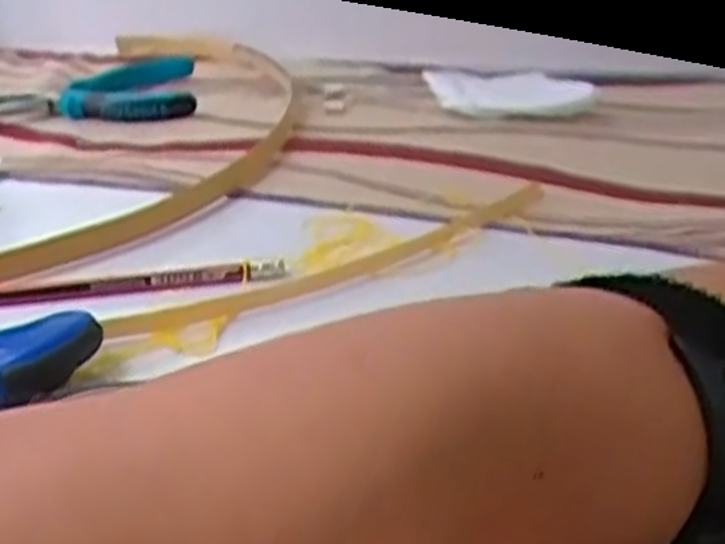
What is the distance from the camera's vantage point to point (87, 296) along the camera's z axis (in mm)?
392

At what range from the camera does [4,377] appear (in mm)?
316

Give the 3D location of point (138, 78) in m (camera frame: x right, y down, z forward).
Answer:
(-0.154, -0.133, 0.651)

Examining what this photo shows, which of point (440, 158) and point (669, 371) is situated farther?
point (440, 158)

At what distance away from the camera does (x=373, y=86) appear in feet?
2.08

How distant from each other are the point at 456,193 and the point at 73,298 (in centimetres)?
18.5

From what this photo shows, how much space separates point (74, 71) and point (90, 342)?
0.40 meters

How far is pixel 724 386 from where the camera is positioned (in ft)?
0.62

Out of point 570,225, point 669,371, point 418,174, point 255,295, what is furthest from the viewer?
point 418,174

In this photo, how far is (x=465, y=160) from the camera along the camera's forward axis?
0.49m

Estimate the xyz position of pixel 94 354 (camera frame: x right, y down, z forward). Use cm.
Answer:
(-10.0, 3.1, 35.1)

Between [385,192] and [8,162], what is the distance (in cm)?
22.3

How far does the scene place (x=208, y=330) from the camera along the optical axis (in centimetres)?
36.8

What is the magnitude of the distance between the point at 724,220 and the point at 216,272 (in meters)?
0.23

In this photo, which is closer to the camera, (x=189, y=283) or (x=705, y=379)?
(x=705, y=379)

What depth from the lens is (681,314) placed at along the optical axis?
206 millimetres

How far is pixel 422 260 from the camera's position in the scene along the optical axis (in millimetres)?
411

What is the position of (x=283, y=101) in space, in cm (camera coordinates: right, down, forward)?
(-4.9, -10.6, 59.0)

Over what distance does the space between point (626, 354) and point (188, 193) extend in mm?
355

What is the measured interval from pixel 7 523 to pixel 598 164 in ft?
1.38

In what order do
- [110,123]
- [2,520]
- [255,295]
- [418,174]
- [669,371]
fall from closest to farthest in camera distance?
1. [2,520]
2. [669,371]
3. [255,295]
4. [418,174]
5. [110,123]

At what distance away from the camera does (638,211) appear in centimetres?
45.6

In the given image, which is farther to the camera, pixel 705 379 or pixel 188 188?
pixel 188 188
